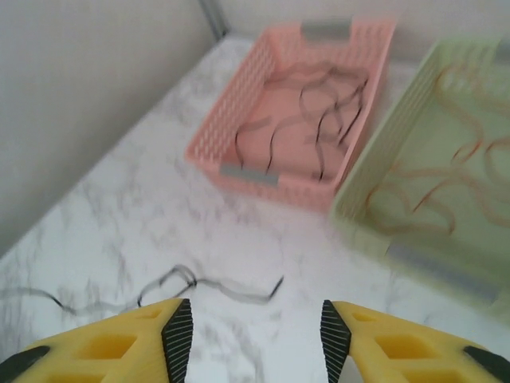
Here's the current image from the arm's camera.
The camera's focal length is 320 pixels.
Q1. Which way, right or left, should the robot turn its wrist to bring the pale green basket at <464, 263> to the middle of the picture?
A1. Right.

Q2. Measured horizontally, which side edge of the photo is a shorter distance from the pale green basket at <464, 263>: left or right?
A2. Right.

